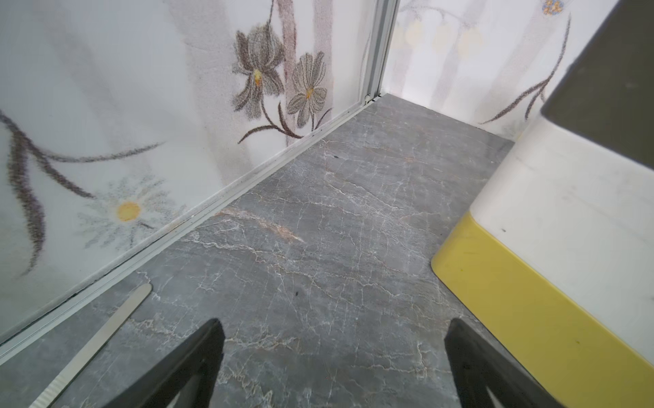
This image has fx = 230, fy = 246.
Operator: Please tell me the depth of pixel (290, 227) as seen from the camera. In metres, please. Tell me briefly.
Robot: Roughly 0.235 metres from the viewpoint.
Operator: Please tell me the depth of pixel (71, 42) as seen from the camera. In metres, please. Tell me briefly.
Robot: Roughly 0.150 metres from the viewpoint.
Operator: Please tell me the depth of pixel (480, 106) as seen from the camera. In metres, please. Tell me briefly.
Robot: Roughly 0.431 metres from the viewpoint.
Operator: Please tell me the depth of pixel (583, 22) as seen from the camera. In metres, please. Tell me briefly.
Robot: Roughly 0.317 metres from the viewpoint.
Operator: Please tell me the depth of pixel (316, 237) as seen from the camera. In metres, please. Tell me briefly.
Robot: Roughly 0.229 metres from the viewpoint.
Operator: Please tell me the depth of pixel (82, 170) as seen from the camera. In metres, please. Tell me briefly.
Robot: Roughly 0.181 metres from the viewpoint.
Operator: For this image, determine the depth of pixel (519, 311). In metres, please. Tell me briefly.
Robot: Somewhere near 0.153 metres.
